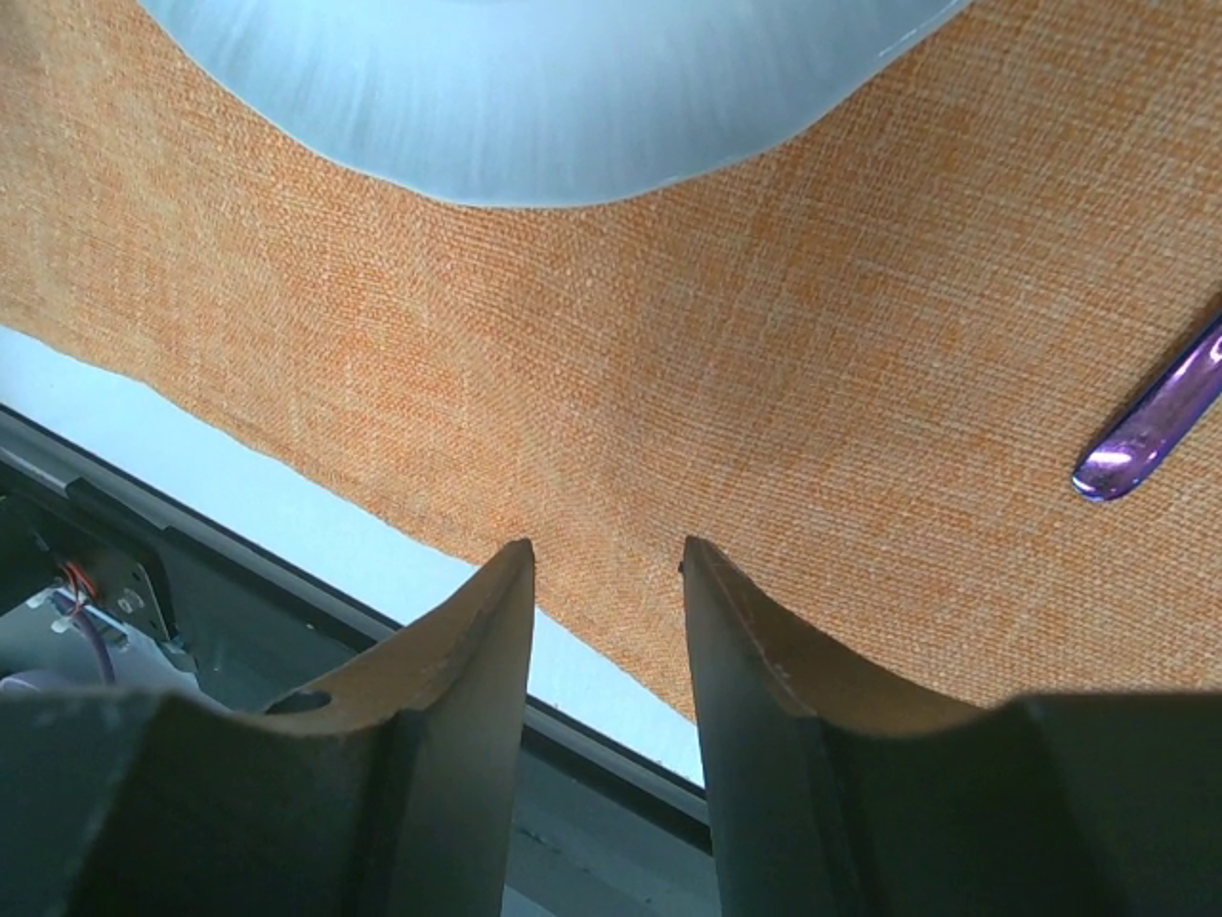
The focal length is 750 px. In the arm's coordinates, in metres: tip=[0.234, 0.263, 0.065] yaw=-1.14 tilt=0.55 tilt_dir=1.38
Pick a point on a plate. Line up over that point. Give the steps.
Plate: pixel (554, 79)
Where the gripper would land: (684, 457)
Offset right in the picture ≈ -0.015 m
Offset up in the picture ≈ 0.084 m
Picture right, in the arm's axes = (cos(yaw), sin(yaw)) = (cos(-1.14), sin(-1.14)) = (0.418, -0.909)
Picture up, in the arm's axes = (-sin(yaw), cos(yaw)) = (0.909, 0.418)
Move = offset right × picture right + offset up × picture up = -0.015 × (0.418, -0.909) + 0.084 × (0.909, 0.418) = (0.070, 0.049) m
Goal = tip + move = (0.234, 0.263) + (0.070, 0.049) = (0.304, 0.312) m
Length of the move = √(0.070² + 0.049²) = 0.085 m
Lined up already (within 0.02 m)? 0.085 ≥ 0.02, so no
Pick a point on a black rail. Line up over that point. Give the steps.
Black rail: pixel (113, 554)
Where the gripper would land: (684, 457)
Offset right in the picture ≈ -0.311 m
Offset up in the picture ≈ -0.148 m
Picture right, in the arm's axes = (cos(yaw), sin(yaw)) = (cos(-1.14), sin(-1.14)) = (0.418, -0.909)
Picture up, in the arm's axes = (-sin(yaw), cos(yaw)) = (0.909, 0.418)
Move = offset right × picture right + offset up × picture up = -0.311 × (0.418, -0.909) + (-0.148) × (0.909, 0.418) = (-0.265, 0.221) m
Goal = tip + move = (0.234, 0.263) + (-0.265, 0.221) = (-0.031, 0.484) m
Length of the move = √((-0.265)² + 0.221²) = 0.345 m
Lined up already (within 0.02 m)? 0.345 ≥ 0.02, so no
